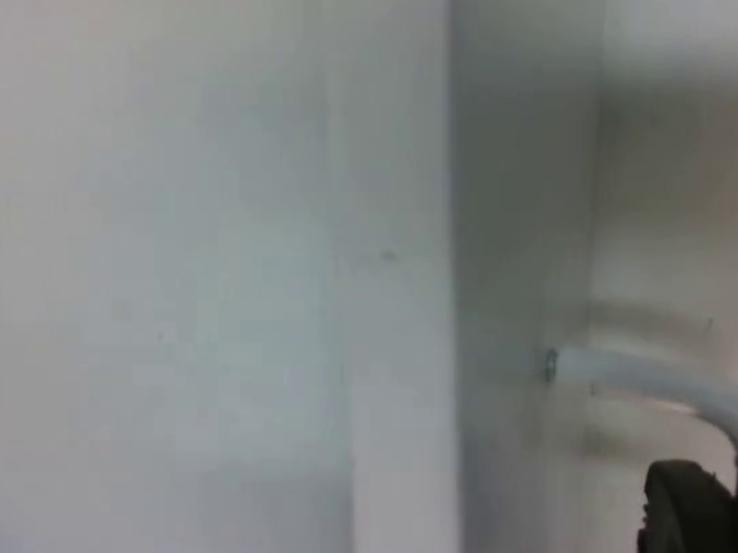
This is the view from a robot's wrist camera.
Which is the more distant of point [119, 524] and point [285, 482]? Reply in plain English.

As for point [119, 524] and point [285, 482], the farther away is point [119, 524].

Would you say point [31, 536] sits under 12 cm away from the camera? (yes/no)

No

8 cm — is point [216, 542] closer than that to the camera? (yes/no)

No

Find the distance between point [211, 11] and the camera. Reply in plain English.

From where the picture was taken, point [211, 11] is about 17 cm away.

Compute the depth of point [321, 437] in camera coordinates. Reply in plain English.

Looking through the camera, point [321, 437] is about 18 cm away.

I want to know how far point [252, 478] is from the camera. Reply in plain English.

Looking through the camera, point [252, 478] is about 19 cm away.

Calculate the distance from point [252, 478] to point [31, 536]. Reply in plain English.

The Euclidean distance from point [252, 478] to point [31, 536] measures 10 cm.

